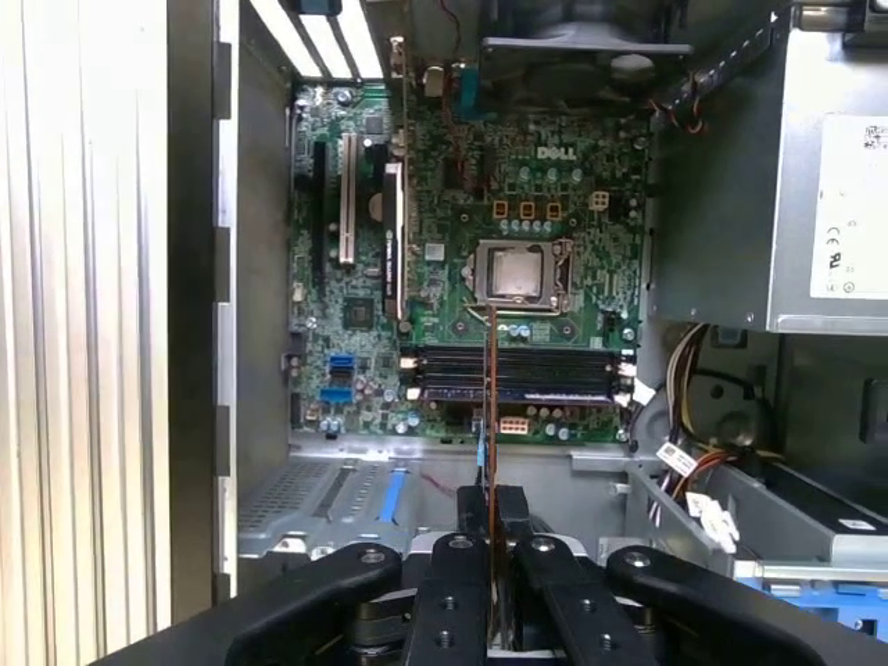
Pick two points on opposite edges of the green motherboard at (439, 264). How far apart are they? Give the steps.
Actual size ~ 24.4 cm
Endpoints: (290, 258), (639, 272)
Size in the image = sqrt((639 - 290)**2 + (272 - 258)**2) = 349 px
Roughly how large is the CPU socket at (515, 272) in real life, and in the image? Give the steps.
Actual size ~ 7.3 cm
Endpoints: (464, 270), (569, 276)
Size in the image = sqrt((569 - 464)**2 + (276 - 270)**2) = 105 px
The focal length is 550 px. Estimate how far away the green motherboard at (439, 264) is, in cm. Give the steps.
Depth = focal length * actual size / size in the image = 550 * 24.4 / 349 = 38.5 cm
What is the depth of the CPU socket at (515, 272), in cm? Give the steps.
Depth = focal length * actual size / size in the image = 550 * 7.3 / 105 = 38.2 cm
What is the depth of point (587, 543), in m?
0.417
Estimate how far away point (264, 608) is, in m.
0.089
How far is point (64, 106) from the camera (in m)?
0.390
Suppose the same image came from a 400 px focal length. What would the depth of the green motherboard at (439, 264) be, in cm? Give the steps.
Depth = focal length * actual size / size in the image = 400 * 24.4 / 349 = 28.0 cm
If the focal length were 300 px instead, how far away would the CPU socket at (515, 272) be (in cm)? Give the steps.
Depth = focal length * actual size / size in the image = 300 * 7.3 / 105 = 20.9 cm
